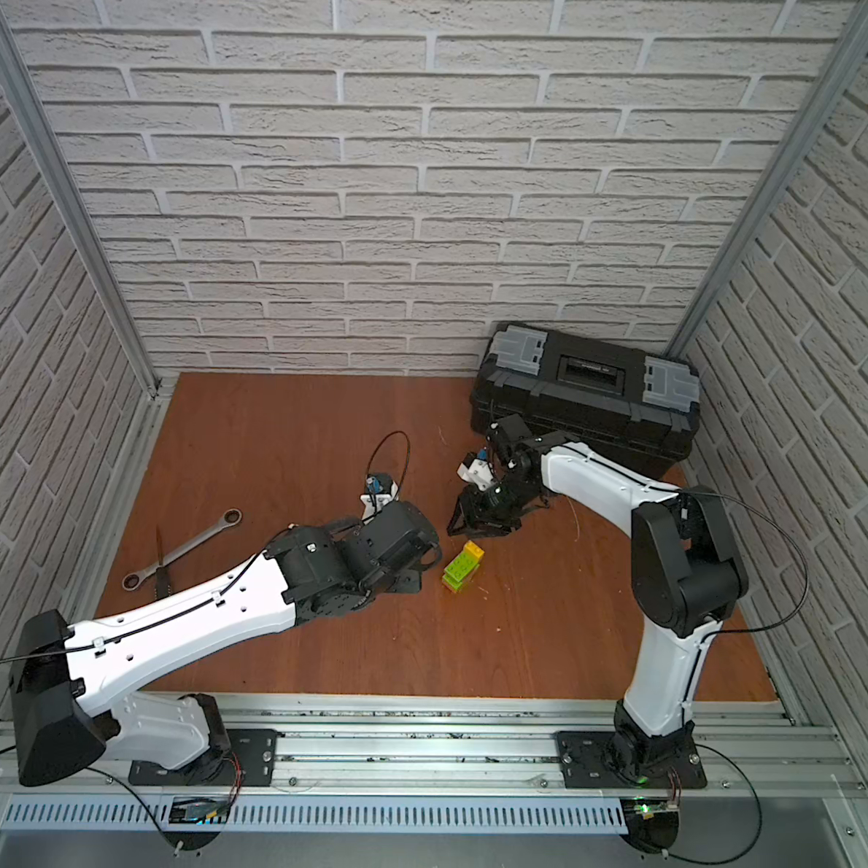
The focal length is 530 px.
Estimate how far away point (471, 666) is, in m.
0.84
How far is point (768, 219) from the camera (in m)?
0.92
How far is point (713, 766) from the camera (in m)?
0.76
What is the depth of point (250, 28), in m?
0.74
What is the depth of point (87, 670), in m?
0.41
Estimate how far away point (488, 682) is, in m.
0.83
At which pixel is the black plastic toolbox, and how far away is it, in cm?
(532, 384), 99.8 cm
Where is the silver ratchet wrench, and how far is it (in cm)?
(142, 574), 92.9 cm
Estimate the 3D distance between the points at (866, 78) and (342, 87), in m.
0.73
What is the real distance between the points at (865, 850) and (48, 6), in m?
1.58
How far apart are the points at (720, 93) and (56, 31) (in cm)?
97.4
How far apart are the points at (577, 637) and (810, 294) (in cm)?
65.6
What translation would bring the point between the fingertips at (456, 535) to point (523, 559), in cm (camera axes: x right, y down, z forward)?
12.6, 5.2, 3.6
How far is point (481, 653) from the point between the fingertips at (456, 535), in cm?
19.4
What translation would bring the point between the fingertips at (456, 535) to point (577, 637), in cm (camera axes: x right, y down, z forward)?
19.2, 16.2, -4.8
